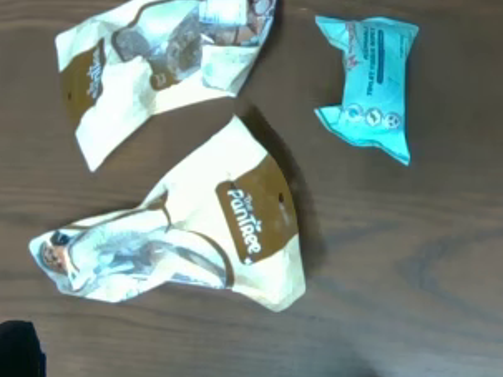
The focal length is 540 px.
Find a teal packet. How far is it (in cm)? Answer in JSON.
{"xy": [367, 120], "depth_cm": 40.4}
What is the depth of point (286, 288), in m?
0.40
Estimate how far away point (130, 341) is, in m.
0.44
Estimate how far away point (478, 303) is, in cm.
40.0
